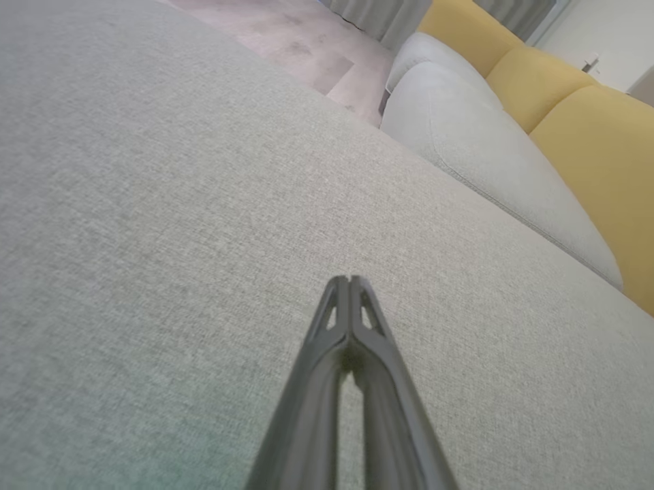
In the comparison between point (204, 47) and point (390, 39), the closer to the camera is point (204, 47).
Between point (648, 391) and point (210, 155), the nearer to the camera turns out to be point (210, 155).
The depth gap between point (181, 136) and the farther point (241, 105) is 5.9 cm.
Measured from the camera, point (304, 192) is 21.6 cm away.
